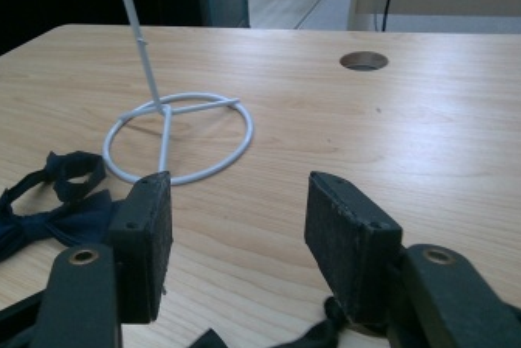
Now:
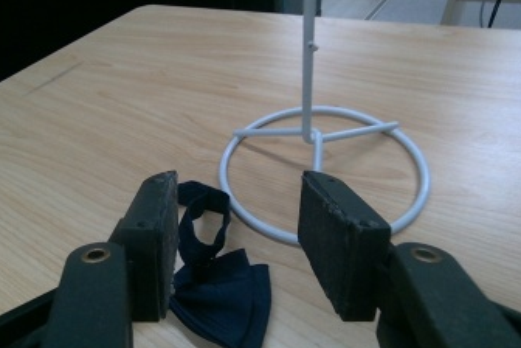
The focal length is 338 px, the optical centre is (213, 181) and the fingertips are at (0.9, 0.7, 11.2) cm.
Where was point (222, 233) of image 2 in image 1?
[94, 183]
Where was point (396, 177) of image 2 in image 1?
[232, 136]
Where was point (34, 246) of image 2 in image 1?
out of view
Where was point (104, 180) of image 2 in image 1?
[12, 162]
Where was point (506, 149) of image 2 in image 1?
[310, 111]
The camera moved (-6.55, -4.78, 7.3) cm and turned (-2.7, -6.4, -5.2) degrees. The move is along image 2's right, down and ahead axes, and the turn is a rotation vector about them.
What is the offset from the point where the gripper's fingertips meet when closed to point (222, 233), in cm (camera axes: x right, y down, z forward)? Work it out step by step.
Same point in image 1: (94, 183)
Lens distortion: small
Without the rotation = (94, 183) rotated by (2.7, 6.4, 5.2) degrees = (136, 158)
Shift in x = 136 - 222 = -86 px
Pixels from centre = 136 - 213 = -77 px
Depth = (focal length * move right - pixels from centre * move ahead) / shift = (338 * (-6.55) - (-77) * 7.3) / (-86) = (-2213.9 - (-562.1)) / (-86) = -1651.8 / (-86) = 19.2 cm
Right of the camera = (x - centre x) * depth / focal length = (222 - 213) * 19.2 / 338 = 0.5 cm
Down from the camera = (y - centre y) * depth / focal length = (233 - 181) * 19.2 / 338 = 3.0 cm
From the fingertips = (right, down, depth) - fingertips = (0.5, 3.0, 19.2) - (0.9, 0.7, 11.2) = (-0.4, 2.3, 8.0) cm
Between the fingers? no
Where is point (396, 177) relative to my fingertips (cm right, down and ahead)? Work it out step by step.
Same point in image 1: (232, 136)
Lens distortion: small
Without the rotation = (232, 136) rotated by (2.7, 6.4, 5.2) degrees = (275, 123)
Shift in x = 275 - 396 = -121 px
Pixels from centre = 275 - 213 = 62 px
Depth = (focal length * move right - pixels from centre * move ahead) / shift = (338 * (-6.55) - 62 * 7.3) / (-121) = (-2213.9 - 452.6) / (-121) = -2666.5 / (-121) = 22.0 cm
Right of the camera = (x - centre x) * depth / focal length = (396 - 213) * 22.0 / 338 = 11.9 cm
Down from the camera = (y - centre y) * depth / focal length = (177 - 181) * 22.0 / 338 = -0.3 cm
From the fingertips = (right, down, depth) - fingertips = (11.9, -0.3, 22.0) - (0.9, 0.7, 11.2) = (11.0, -1.0, 10.8) cm
Between the fingers? no
